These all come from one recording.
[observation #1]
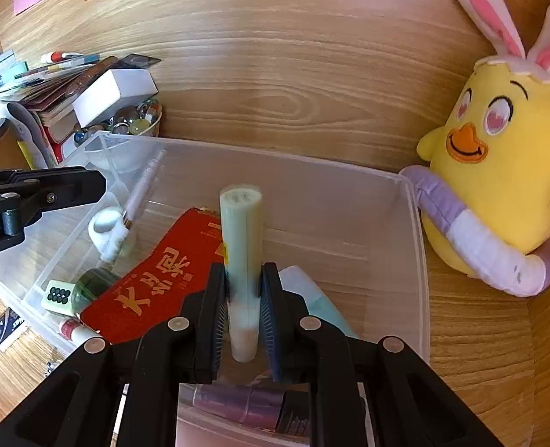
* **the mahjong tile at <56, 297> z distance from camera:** 14.7cm
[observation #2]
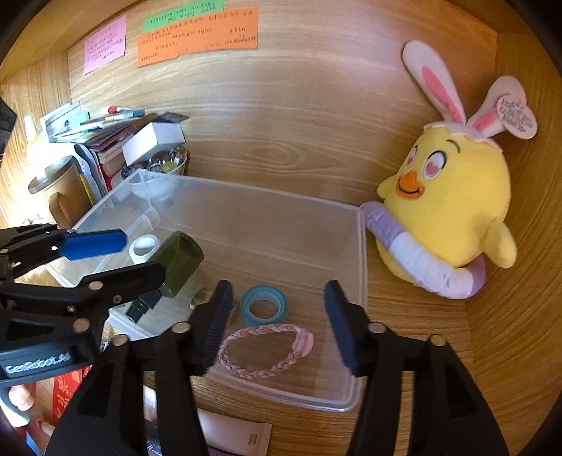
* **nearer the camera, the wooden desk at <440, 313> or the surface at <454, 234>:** the surface at <454, 234>
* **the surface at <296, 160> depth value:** 29.3cm
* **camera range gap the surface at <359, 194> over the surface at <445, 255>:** 16.3cm
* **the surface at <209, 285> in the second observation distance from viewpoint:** 20.4cm
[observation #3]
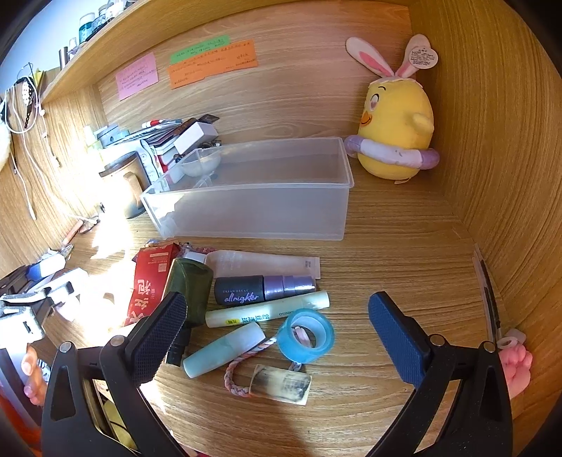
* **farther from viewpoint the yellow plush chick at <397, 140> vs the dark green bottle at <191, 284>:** the yellow plush chick
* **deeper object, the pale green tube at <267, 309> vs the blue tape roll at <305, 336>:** the pale green tube
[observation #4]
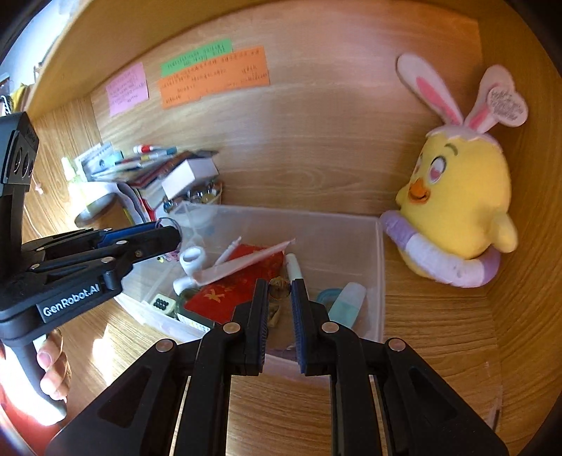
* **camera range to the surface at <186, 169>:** 30.1cm
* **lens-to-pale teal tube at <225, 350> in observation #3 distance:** 14.6cm
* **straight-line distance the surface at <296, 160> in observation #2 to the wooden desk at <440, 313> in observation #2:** 27.3cm
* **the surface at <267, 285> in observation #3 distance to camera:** 18.1cm
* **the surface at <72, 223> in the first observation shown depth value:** 18.8cm
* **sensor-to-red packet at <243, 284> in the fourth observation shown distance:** 21.3cm
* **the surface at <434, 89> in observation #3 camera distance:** 22.6cm
